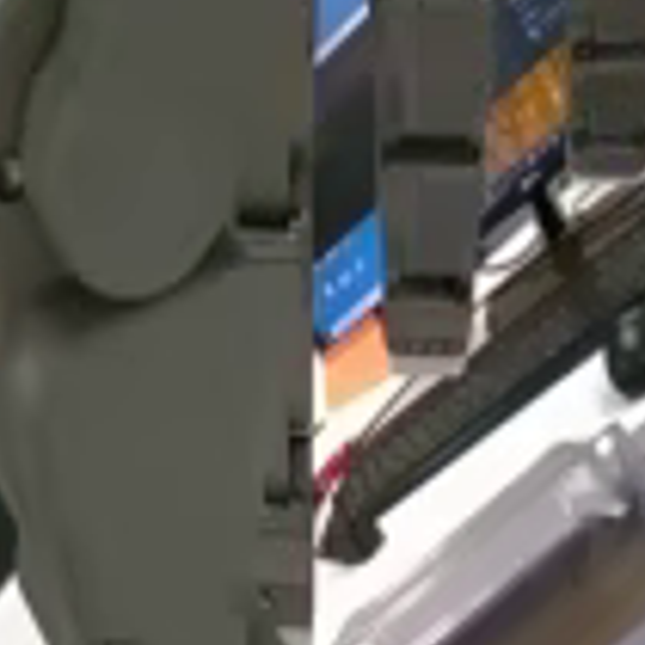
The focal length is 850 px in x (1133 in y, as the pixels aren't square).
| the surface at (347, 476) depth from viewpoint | 87 cm |
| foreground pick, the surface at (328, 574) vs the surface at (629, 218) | The surface at (328, 574) |
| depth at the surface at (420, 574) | 24 cm |
